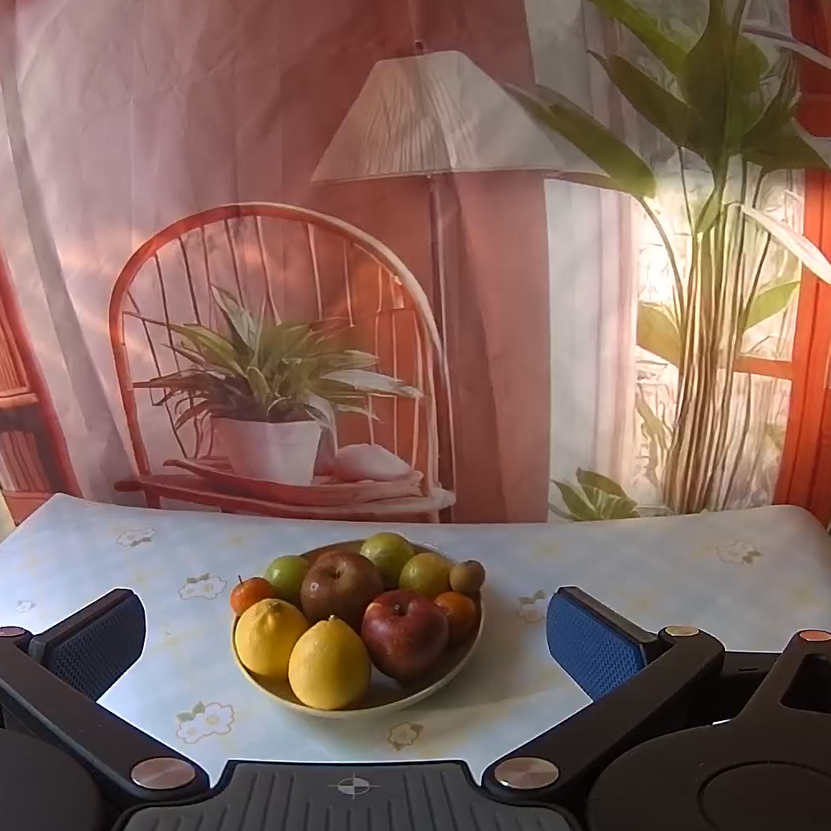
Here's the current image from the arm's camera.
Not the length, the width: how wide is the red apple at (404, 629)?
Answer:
2.4 inches
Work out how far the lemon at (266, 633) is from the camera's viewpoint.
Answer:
16.2 inches
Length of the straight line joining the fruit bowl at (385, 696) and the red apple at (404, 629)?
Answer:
2.1 inches
